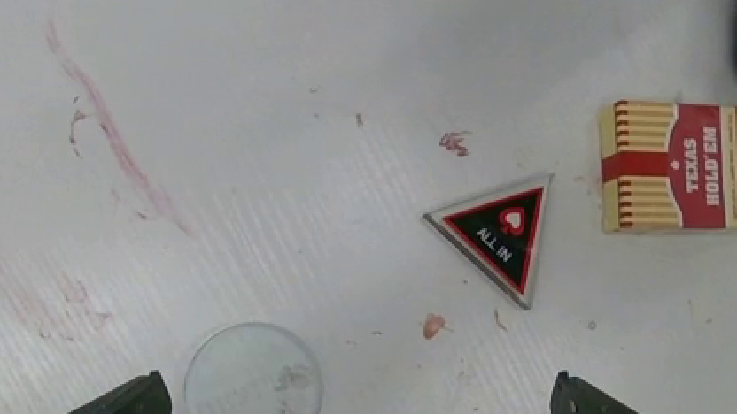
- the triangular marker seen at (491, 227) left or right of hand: right
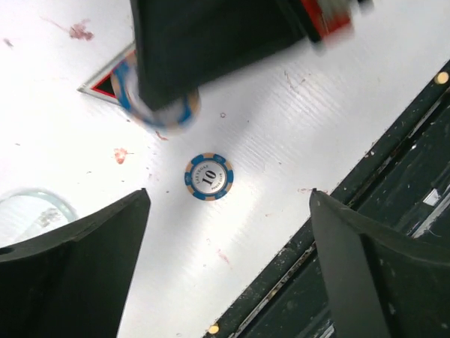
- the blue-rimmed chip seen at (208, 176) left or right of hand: left
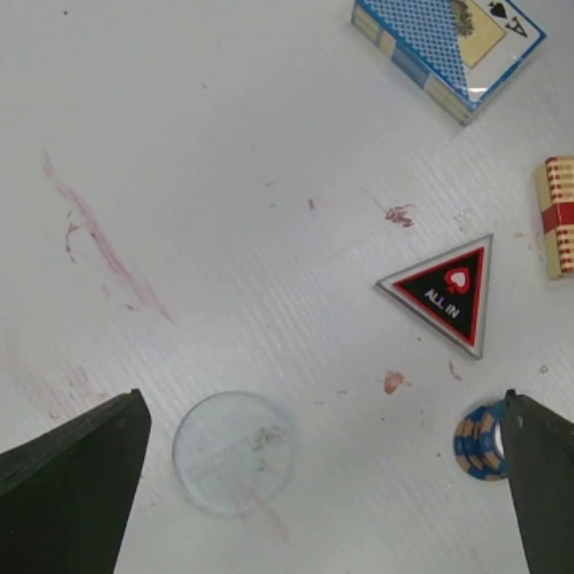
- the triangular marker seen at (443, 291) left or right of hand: right
